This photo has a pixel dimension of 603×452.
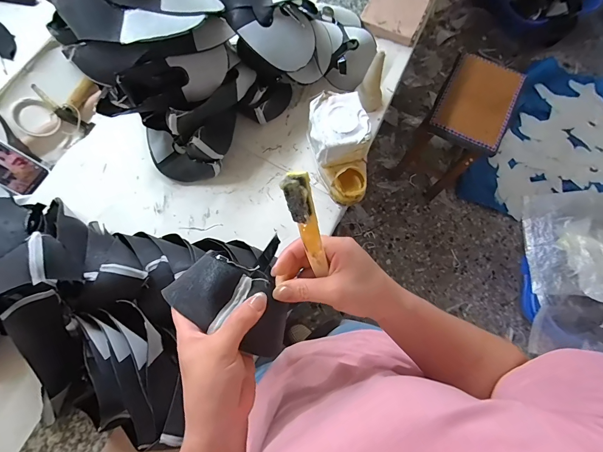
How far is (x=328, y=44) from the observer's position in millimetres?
705

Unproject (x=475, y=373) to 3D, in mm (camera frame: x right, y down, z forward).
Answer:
(182, 154, 331)

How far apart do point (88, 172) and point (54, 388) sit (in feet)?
1.46

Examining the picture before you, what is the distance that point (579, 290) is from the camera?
108.2 centimetres

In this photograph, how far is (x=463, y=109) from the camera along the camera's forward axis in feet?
3.61

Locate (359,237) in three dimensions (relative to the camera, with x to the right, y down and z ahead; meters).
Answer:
(0.266, 0.052, 1.461)

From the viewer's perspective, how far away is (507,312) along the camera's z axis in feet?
4.54

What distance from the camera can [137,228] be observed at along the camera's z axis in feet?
2.22

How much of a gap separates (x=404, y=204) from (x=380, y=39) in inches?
32.36

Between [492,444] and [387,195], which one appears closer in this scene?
[492,444]

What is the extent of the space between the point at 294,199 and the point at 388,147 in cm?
141.4

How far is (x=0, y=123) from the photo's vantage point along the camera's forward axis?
682mm

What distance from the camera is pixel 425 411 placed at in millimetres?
223

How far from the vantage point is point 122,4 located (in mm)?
474

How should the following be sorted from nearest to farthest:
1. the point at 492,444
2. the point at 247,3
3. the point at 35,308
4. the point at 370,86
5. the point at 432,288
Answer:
the point at 492,444 → the point at 35,308 → the point at 247,3 → the point at 370,86 → the point at 432,288

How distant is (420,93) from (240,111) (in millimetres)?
1259

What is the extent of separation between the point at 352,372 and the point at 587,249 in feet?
4.01

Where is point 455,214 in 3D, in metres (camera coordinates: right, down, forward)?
(0.718, -0.052, 1.473)

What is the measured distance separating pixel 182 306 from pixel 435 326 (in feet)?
0.83

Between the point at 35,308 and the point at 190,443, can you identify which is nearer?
the point at 190,443

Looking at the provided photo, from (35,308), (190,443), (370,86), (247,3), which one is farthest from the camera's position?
(370,86)

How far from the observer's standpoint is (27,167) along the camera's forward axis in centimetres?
70.3

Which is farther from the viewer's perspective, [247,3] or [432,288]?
[432,288]
